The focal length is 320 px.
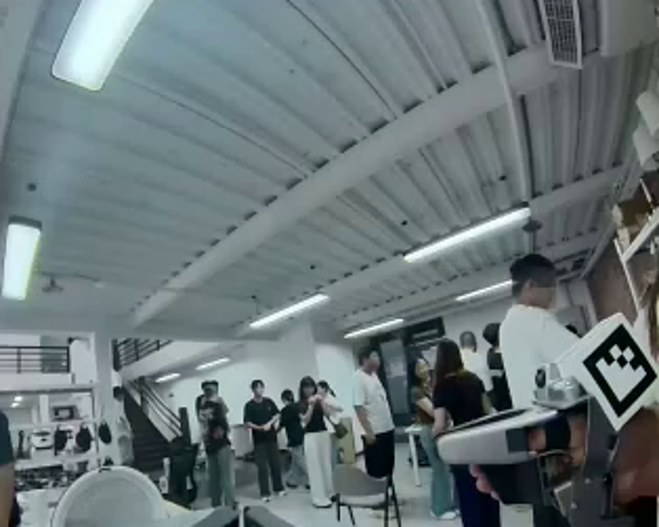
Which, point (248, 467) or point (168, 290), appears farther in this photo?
point (248, 467)

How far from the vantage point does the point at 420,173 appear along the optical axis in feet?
8.87

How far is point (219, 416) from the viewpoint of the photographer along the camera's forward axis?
11.235 ft

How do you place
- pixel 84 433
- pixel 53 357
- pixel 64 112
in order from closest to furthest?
pixel 64 112 → pixel 84 433 → pixel 53 357

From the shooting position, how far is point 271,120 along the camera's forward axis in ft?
6.08

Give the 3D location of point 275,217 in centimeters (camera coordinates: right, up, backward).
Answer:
(-40.6, 36.9, -253.5)

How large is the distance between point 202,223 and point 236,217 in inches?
11.15

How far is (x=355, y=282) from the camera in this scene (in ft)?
14.34

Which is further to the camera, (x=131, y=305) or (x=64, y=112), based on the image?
(x=131, y=305)

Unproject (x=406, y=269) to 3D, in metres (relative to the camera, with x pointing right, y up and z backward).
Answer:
(0.957, -0.064, -4.169)

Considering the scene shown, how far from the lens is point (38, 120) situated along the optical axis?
1.20 m

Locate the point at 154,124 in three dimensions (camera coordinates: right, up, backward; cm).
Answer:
(-89.2, 81.2, -157.4)

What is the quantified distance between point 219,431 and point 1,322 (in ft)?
9.93

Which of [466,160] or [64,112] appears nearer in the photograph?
[64,112]

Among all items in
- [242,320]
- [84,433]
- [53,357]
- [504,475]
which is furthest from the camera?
[242,320]

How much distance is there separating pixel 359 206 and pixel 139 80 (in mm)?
2019

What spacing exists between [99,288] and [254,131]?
2.46 m

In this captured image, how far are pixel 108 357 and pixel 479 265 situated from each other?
550.8cm

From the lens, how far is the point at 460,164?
2.70 meters

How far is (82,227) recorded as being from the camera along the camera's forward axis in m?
2.02

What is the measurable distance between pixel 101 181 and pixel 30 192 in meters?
0.49

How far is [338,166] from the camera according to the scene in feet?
7.46

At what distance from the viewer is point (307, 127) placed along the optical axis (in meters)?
1.99
